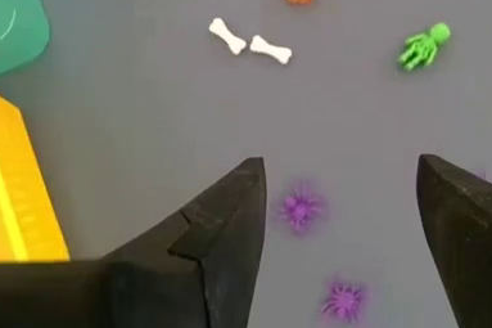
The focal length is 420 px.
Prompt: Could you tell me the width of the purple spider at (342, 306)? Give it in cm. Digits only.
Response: 2

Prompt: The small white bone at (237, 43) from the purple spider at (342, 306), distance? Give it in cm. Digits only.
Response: 17

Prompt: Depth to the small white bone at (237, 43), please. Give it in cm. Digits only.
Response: 25

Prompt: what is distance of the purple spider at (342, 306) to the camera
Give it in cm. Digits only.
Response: 24

